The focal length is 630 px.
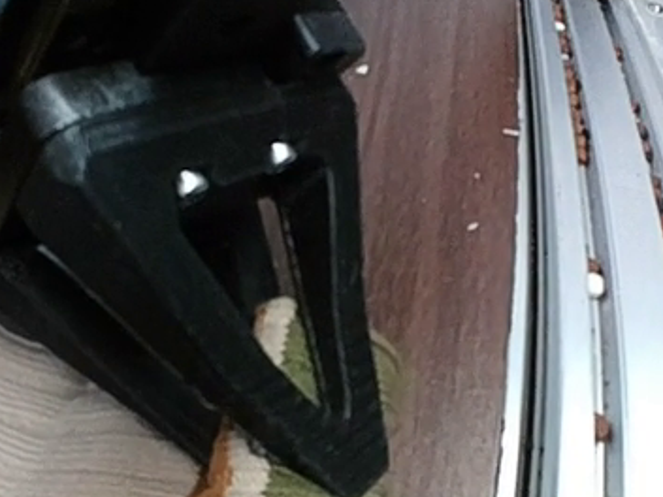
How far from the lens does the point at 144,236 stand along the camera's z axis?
8.6cm

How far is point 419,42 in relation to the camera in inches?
11.08

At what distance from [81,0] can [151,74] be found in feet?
0.063

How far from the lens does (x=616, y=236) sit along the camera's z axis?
7.69 inches

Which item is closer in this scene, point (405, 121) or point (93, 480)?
point (93, 480)

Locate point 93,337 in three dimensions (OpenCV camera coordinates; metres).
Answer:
(-0.046, 0.017, 0.115)

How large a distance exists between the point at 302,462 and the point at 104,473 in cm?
5.0

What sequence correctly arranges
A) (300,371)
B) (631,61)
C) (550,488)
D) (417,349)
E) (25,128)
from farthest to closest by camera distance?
(631,61), (417,349), (550,488), (300,371), (25,128)

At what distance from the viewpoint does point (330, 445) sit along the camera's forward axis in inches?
4.15

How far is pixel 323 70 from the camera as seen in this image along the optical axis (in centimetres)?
11.3

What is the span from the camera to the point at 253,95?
0.104 m

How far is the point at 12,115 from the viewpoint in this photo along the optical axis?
0.279 ft

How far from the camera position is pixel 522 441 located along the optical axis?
5.72 inches

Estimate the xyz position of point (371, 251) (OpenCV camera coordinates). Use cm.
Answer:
(1.2, 0.1, 18.7)

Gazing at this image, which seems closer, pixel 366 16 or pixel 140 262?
pixel 140 262

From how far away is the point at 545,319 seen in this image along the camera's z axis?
17.3 centimetres

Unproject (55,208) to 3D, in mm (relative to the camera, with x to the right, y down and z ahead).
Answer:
(-39, -6, 85)

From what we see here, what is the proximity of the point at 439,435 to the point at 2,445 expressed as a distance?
10.6cm

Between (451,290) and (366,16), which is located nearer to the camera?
(451,290)

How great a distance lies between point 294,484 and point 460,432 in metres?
0.058

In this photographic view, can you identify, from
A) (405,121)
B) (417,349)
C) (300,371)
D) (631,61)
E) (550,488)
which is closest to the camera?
(300,371)

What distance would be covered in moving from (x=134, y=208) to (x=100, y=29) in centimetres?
2.6

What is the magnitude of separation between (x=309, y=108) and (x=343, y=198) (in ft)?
0.059
